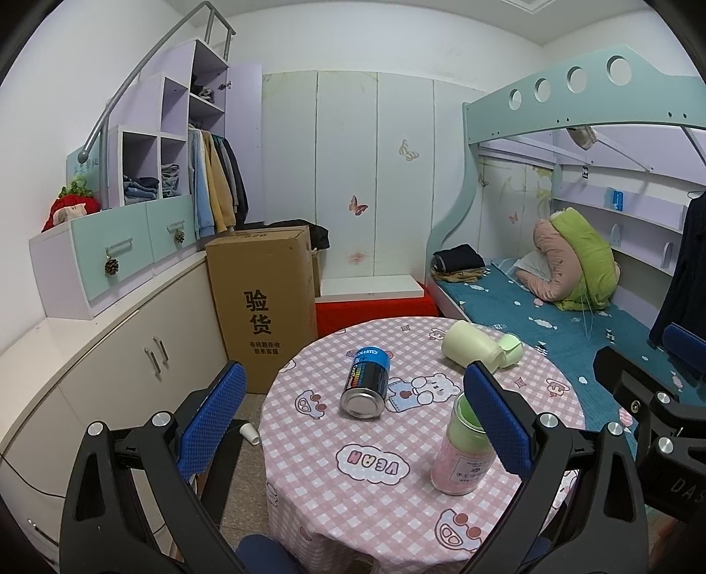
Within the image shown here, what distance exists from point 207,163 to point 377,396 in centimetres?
132.4

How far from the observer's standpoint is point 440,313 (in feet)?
5.576

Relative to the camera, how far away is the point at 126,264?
2.238 ft

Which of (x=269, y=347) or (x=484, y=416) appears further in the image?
(x=269, y=347)

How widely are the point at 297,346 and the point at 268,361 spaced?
0.181m

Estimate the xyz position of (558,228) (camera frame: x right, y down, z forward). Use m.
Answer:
(1.299, -0.371, 1.327)

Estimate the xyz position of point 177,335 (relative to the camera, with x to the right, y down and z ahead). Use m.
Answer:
(-0.656, 0.181, 0.861)

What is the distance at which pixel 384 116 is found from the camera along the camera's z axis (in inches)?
61.21

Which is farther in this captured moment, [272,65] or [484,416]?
[272,65]

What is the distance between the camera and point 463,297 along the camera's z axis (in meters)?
1.489

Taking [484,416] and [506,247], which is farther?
[506,247]

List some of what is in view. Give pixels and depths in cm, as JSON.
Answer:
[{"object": "cardboard box", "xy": [263, 304], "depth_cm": 118.8}]

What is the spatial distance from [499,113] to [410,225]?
98.5 cm

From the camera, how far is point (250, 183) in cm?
158.9

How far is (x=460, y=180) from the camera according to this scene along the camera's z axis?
68.24 inches

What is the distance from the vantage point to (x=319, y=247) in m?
1.659

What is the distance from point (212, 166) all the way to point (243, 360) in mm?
1017

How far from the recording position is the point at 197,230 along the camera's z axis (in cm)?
116.3
